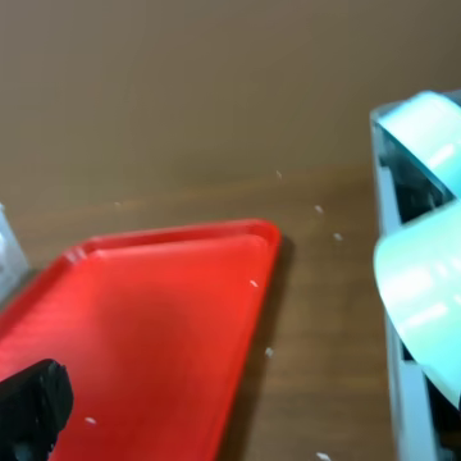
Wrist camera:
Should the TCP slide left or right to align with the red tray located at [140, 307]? Easy: left.
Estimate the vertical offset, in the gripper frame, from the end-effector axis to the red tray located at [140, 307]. Move 17.5 cm down.
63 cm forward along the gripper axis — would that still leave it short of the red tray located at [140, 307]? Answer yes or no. No.
